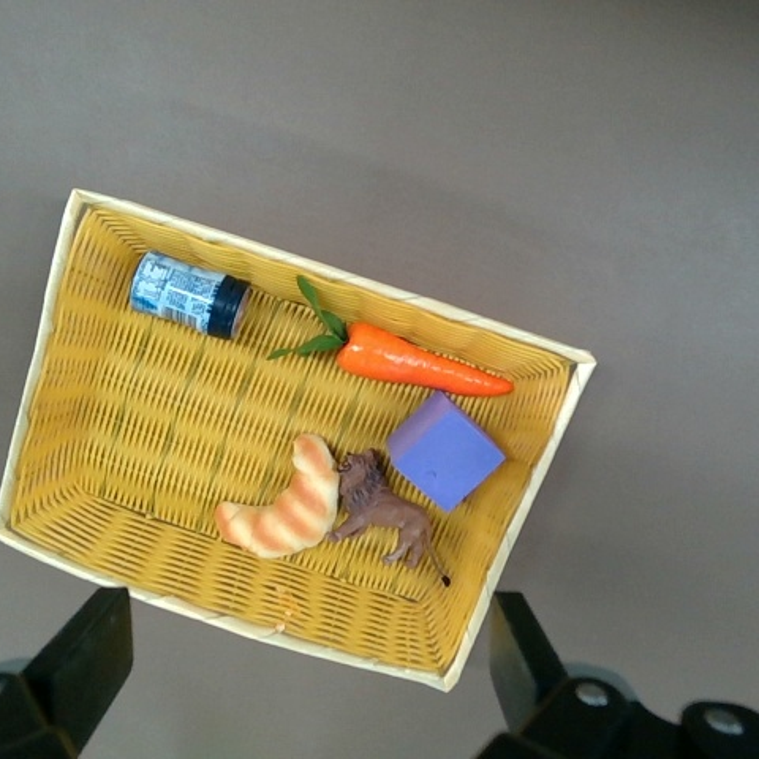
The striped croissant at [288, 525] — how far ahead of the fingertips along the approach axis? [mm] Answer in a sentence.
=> The approach depth from the fingertips to the striped croissant at [288, 525] is about 320 mm.
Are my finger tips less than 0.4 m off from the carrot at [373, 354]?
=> yes
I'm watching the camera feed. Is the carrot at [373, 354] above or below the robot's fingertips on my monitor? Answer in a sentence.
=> In the image, the carrot at [373, 354] is above the robot's fingertips.
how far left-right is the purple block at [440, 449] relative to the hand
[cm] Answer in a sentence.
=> The sideways correction needed to align the end effector with the purple block at [440, 449] is 7.4 cm to the right.
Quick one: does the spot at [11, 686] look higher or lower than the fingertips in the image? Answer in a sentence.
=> The spot at [11, 686] is lower in the image.
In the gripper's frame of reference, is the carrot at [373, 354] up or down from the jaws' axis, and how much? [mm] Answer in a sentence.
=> The gripper's vertical error to the carrot at [373, 354], expressed in its own frame, is 45 mm up.
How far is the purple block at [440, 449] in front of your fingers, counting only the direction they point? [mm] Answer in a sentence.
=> The axial distance from the jaws to the purple block at [440, 449] is 285 mm.
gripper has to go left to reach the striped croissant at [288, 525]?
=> yes
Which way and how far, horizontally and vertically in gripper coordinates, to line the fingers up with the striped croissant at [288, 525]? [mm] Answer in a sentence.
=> The sideways and vertical offset from the gripper's axis to the striped croissant at [288, 525] is 42 mm to the left and 94 mm down.
